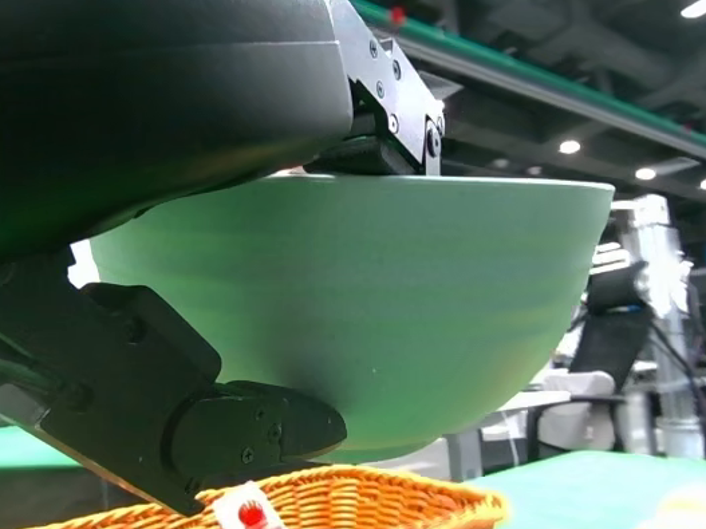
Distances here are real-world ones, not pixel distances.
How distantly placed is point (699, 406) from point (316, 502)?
240.4 centimetres

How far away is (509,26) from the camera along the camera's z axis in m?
3.076

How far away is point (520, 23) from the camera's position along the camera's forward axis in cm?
306.6

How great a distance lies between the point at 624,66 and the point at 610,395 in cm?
271.0

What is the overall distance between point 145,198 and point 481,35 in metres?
3.450

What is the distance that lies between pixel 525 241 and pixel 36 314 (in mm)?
120

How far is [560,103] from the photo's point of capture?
3.423 metres

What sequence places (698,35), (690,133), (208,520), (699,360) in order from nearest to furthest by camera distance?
(208,520) → (699,360) → (698,35) → (690,133)

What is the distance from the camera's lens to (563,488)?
582 millimetres

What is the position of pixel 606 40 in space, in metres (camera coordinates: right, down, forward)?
(1.554, -1.372, 3.223)

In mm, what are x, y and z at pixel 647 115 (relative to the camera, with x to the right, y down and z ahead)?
(2161, -1090, 3827)

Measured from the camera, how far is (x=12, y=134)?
71mm

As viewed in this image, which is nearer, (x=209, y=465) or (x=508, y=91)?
(x=209, y=465)

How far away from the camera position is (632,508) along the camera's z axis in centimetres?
48.7

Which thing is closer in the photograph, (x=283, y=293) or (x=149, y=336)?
(x=149, y=336)

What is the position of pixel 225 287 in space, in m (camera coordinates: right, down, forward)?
(-0.036, 0.007, 0.149)

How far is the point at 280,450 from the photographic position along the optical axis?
0.457ft

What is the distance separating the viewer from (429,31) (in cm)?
280.0

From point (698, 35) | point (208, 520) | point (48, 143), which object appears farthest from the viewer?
point (698, 35)

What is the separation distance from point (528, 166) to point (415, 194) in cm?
488.2

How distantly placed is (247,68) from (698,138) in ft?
16.476

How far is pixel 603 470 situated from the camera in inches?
24.88
